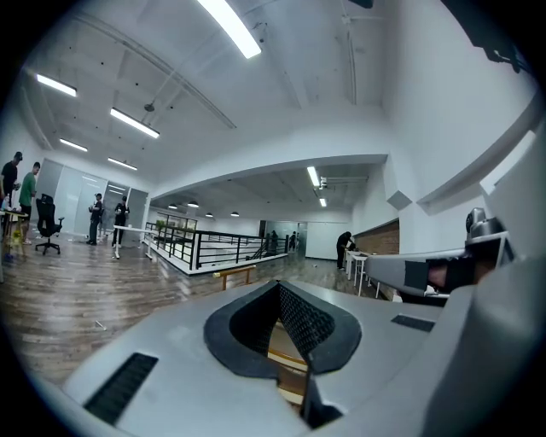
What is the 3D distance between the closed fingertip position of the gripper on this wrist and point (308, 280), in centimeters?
341.9

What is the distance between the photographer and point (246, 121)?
2345 millimetres

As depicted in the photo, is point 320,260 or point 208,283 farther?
point 320,260

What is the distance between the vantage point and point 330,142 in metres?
1.545

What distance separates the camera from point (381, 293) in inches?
72.16

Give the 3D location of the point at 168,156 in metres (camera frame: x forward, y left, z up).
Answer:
(3.755, 4.041, 2.318)

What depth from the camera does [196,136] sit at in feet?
9.577

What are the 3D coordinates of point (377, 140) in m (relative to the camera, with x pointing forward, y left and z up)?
(1.268, -1.315, 1.010)

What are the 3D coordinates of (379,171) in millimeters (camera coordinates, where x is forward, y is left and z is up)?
(2119, -2083, 952)

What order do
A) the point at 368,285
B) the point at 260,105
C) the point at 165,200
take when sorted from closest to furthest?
the point at 260,105, the point at 368,285, the point at 165,200

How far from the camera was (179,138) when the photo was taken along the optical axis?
2.933m

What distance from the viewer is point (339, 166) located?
3.125 m

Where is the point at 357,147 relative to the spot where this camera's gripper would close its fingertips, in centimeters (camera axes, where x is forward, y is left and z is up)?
(126.8, -103.1, 96.6)

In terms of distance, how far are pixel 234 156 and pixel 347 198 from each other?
485.7cm

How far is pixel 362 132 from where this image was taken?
1.369m

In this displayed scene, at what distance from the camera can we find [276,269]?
13.098ft

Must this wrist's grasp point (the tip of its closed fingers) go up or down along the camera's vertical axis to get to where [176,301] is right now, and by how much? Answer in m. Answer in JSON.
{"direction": "down", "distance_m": 1.088}

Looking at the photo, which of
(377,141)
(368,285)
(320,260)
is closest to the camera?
(377,141)

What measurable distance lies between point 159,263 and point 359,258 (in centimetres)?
470.6

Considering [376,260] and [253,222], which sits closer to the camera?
[376,260]

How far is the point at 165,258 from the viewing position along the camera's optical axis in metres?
2.898

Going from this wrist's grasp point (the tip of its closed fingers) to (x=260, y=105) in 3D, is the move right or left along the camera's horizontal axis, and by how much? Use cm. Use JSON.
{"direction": "left", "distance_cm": 29.4}

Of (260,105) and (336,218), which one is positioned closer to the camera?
(260,105)

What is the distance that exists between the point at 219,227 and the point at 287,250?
3.211 m

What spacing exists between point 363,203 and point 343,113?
118.80 inches

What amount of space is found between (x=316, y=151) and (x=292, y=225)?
15.291ft

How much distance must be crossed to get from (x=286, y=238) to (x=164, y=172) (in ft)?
19.984
